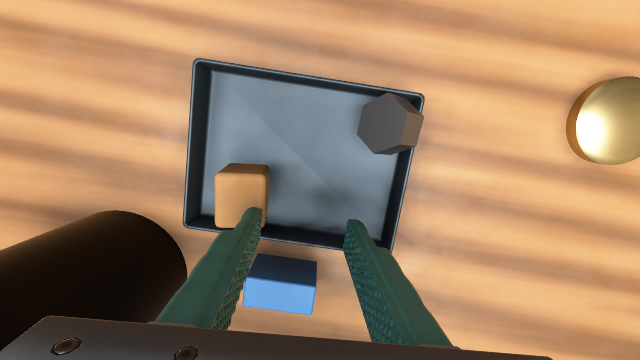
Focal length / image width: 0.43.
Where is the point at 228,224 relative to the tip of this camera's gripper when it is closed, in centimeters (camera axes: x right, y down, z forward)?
(-5.2, -0.4, -0.5)

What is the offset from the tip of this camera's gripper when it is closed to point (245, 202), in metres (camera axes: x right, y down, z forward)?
(-0.040, -0.020, -0.007)

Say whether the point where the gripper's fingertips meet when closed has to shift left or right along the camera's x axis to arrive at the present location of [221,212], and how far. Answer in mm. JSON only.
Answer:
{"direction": "left", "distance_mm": 56}

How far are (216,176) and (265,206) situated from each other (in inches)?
1.54

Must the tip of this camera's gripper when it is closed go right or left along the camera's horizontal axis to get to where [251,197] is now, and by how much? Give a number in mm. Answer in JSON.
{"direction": "left", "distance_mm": 36}

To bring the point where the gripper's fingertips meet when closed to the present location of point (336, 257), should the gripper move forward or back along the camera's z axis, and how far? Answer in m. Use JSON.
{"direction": "forward", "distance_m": 0.060}

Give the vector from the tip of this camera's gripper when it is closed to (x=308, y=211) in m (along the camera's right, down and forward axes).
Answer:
(0.001, -0.007, 0.049)

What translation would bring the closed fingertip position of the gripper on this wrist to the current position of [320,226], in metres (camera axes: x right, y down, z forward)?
(0.012, 0.006, 0.051)

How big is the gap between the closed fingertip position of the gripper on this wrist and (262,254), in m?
0.077

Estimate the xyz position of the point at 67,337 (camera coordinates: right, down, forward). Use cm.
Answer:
(-5.4, 3.4, 6.2)

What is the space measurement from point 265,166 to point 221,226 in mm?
59

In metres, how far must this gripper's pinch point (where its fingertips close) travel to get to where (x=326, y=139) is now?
0.080

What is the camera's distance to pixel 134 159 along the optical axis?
0.817ft

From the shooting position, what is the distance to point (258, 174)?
0.649 feet

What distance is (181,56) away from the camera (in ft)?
0.763

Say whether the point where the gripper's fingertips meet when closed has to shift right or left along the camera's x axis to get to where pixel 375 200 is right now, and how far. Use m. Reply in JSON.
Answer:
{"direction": "right", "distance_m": 0.060}

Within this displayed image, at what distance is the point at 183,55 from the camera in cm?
23.3

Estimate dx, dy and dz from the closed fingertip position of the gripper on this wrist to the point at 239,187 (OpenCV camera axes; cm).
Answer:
(-4.3, -3.0, -0.9)

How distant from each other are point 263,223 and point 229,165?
2.19 inches

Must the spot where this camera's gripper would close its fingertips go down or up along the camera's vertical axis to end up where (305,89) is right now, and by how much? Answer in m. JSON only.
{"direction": "up", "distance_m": 0.109}
